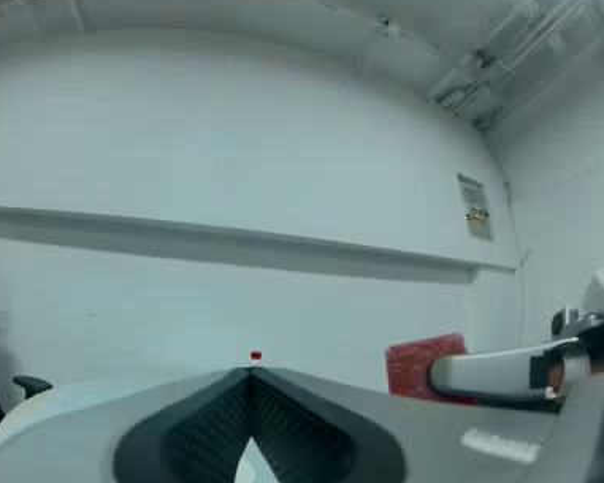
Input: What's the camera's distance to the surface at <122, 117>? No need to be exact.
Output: 102 centimeters
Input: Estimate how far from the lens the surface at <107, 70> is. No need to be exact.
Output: 105 centimeters
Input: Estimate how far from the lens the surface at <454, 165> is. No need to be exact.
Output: 195 centimeters
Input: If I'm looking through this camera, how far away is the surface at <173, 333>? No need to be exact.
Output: 100 centimeters
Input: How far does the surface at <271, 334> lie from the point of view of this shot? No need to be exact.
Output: 119 centimeters
